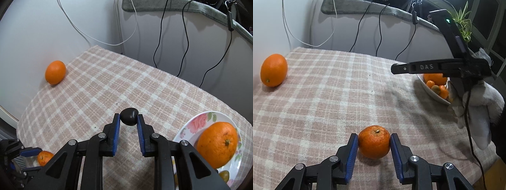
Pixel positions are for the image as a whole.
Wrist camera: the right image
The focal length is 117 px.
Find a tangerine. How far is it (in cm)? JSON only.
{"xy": [374, 141], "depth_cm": 11.3}
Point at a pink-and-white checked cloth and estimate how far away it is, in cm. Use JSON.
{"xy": [331, 93], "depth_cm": 19.9}
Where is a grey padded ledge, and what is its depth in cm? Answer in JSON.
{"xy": [357, 8], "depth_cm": 35.6}
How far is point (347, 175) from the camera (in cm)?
6.5
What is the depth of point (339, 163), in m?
0.073
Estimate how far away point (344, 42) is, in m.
0.475
